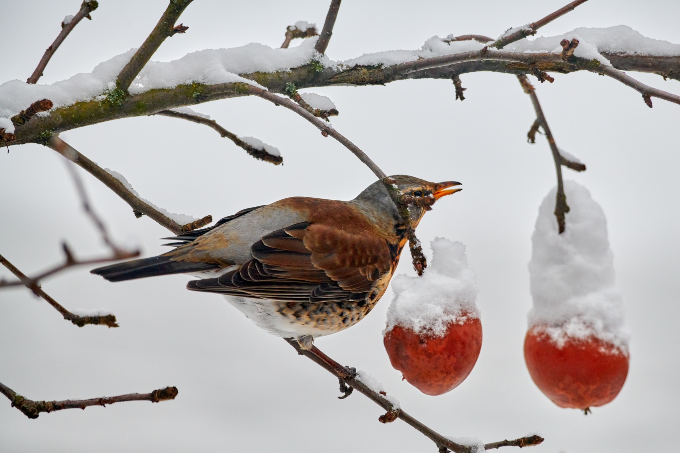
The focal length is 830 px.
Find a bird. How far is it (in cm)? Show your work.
Position in the image: (297, 259)
Endpoints: (93, 272), (458, 191)
Size in the image = √((458 − 93)² + (272 − 191)²) = 374 px
Physical size ≈ 25.5 cm
Distance = focal length × physical size / size in the image = 830 × 25.5 / 374 = 56.6 cm
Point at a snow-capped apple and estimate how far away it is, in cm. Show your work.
Position in the image: (575, 307)
Endpoints: (567, 181), (581, 409)
Size in the image = √((581 − 567)² + (409 − 181)²) = 228 px
Physical size ≈ 13.8 cm
Distance = focal length × physical size / size in the image = 830 × 13.8 / 228 = 50.2 cm
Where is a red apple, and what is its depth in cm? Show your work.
Position in the image: (576, 369)
Endpoints: (524, 354), (624, 382)
Size in the image = √((624 − 524)² + (382 − 354)²) = 104 px
Physical size ≈ 6.1 cm
Distance = focal length × physical size / size in the image = 830 × 6.1 / 104 = 48.7 cm
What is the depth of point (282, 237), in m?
0.56
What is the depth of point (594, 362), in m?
0.49
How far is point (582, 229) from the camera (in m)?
0.52
